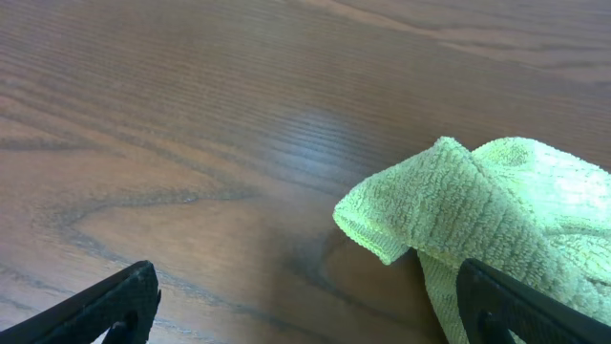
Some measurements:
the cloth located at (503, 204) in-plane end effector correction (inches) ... right 3; up 0
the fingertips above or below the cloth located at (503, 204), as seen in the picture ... below
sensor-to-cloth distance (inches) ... 5
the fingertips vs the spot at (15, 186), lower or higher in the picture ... lower
